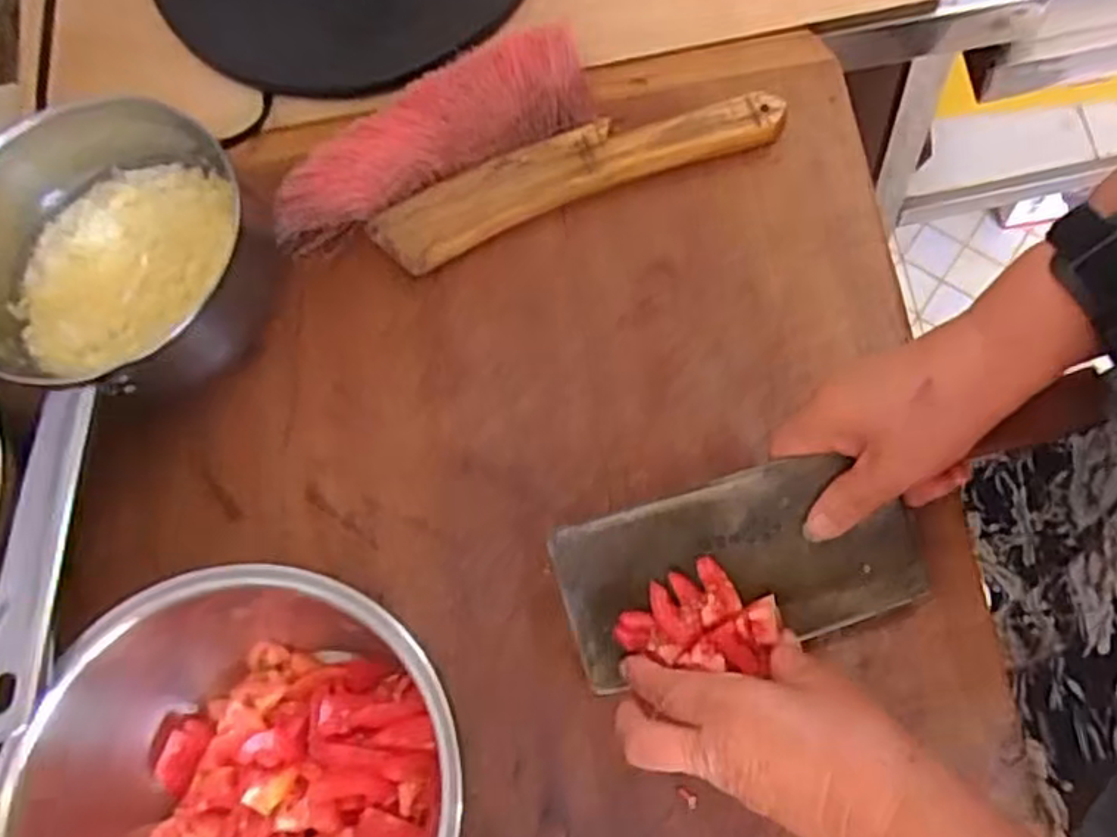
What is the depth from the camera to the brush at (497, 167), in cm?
53.0
